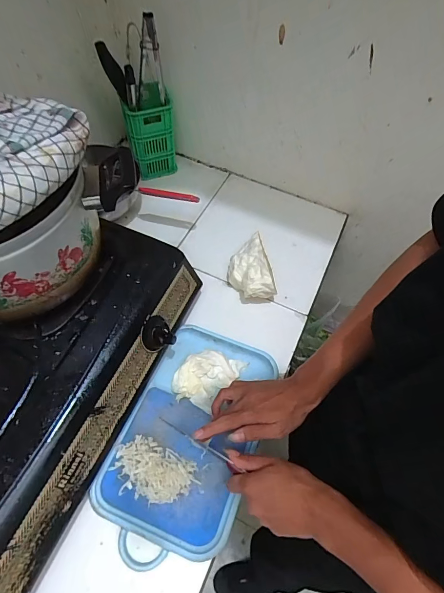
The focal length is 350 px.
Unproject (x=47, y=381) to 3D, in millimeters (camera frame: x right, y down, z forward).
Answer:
(-228, 110, 454)

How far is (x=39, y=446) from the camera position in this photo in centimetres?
41.8

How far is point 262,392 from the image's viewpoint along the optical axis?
1.662 ft

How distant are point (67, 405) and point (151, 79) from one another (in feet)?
2.099

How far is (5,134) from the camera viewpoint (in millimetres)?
337

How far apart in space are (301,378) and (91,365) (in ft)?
0.970

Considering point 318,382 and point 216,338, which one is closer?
point 318,382

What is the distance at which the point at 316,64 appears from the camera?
72.1 centimetres

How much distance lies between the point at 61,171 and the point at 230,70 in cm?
50.3

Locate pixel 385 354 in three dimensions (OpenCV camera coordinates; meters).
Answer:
(0.182, 0.064, 0.386)

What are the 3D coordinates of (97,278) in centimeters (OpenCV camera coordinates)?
(-19.3, -2.8, 54.2)

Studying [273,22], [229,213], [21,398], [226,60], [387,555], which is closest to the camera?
[387,555]

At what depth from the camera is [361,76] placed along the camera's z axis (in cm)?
60.0

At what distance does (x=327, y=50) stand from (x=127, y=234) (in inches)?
20.39

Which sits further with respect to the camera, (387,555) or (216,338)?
(216,338)

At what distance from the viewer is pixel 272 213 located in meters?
0.828

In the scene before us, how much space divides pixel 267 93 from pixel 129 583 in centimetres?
89.7

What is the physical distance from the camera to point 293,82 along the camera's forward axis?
761mm

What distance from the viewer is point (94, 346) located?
48.4 cm

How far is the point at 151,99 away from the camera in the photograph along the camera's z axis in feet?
2.537

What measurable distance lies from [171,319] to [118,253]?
138mm

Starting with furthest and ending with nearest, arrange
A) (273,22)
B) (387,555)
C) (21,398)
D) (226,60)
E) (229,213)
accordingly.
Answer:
1. (229,213)
2. (226,60)
3. (273,22)
4. (21,398)
5. (387,555)

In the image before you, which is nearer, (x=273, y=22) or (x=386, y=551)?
(x=386, y=551)
